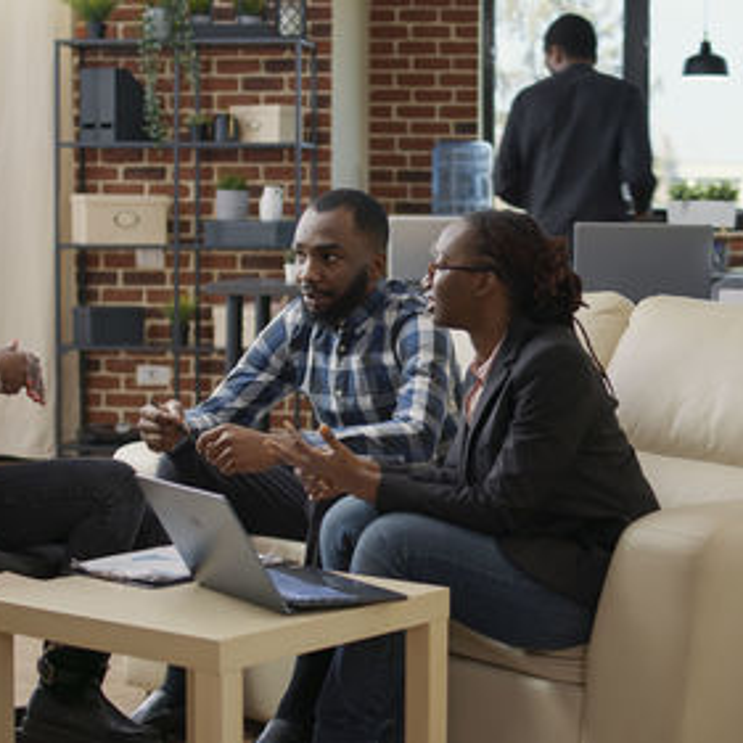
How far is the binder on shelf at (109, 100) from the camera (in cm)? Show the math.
Edge pixels: (112, 66), (112, 143)
Actual size ≈ 30.6 cm
Size in the image = 143 - 66 = 77 px
Focal length ≈ 1830 px
Distance = focal length * actual size / size in the image = 1830 * 30.6 / 77 = 727.2 cm
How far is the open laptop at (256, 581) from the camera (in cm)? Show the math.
Edge pixels: (137, 477), (372, 605)
Actual size ≈ 37.7 cm
Size in the image = sqrt((372 - 137)^2 + (605 - 477)^2) = 268 px
Distance = focal length * actual size / size in the image = 1830 * 37.7 / 268 = 257.4 cm
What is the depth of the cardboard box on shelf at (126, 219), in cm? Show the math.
Edge pixels: (70, 219), (168, 221)
Actual size ≈ 39.5 cm
Size in the image = sqrt((168 - 70)^2 + (221 - 219)^2) = 98 px
Distance = focal length * actual size / size in the image = 1830 * 39.5 / 98 = 737.6 cm
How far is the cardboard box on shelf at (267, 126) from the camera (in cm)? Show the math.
Edge pixels: (228, 113), (296, 113)
Actual size ≈ 26.5 cm
Size in the image = 296 - 228 = 68 px
Distance = focal length * actual size / size in the image = 1830 * 26.5 / 68 = 713.2 cm
